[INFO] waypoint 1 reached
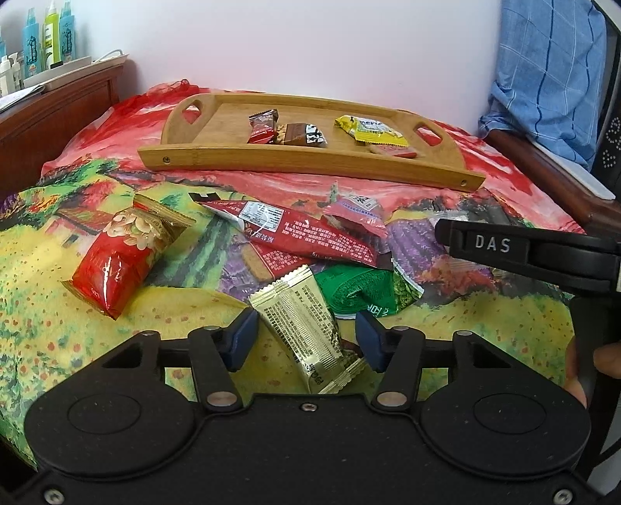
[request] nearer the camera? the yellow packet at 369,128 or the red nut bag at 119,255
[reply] The red nut bag
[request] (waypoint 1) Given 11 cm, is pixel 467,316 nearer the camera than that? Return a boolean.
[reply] False
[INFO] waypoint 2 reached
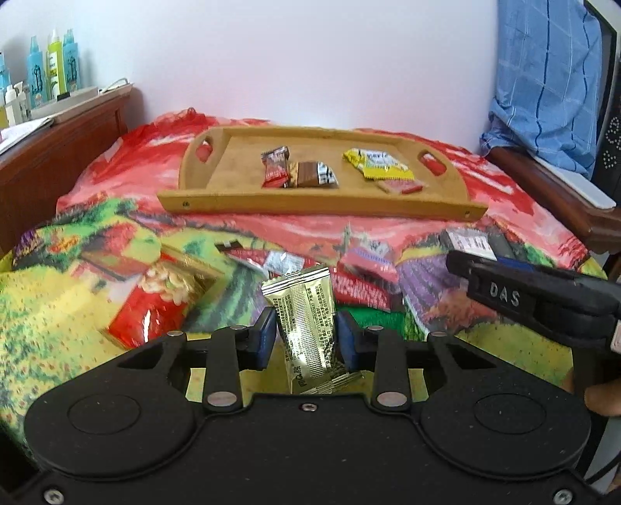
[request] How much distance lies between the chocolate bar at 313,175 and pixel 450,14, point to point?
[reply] 62.3 cm
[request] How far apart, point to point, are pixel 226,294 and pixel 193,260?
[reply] 3.7 cm
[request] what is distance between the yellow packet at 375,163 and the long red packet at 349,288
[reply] 22.3 cm
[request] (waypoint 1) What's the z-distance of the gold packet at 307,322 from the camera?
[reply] 13.9 cm
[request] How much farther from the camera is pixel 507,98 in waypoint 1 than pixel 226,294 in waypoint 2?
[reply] 30.6 cm
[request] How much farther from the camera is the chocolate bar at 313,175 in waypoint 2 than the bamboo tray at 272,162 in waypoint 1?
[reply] 5.9 cm
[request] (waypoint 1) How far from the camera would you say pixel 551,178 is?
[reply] 42.2 cm
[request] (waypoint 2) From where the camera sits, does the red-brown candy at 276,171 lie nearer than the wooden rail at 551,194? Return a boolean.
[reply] True
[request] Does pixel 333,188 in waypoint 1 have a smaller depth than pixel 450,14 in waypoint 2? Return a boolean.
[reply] True
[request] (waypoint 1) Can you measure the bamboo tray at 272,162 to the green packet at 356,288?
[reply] 15.9 cm
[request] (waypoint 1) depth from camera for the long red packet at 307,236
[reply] 19.2 cm
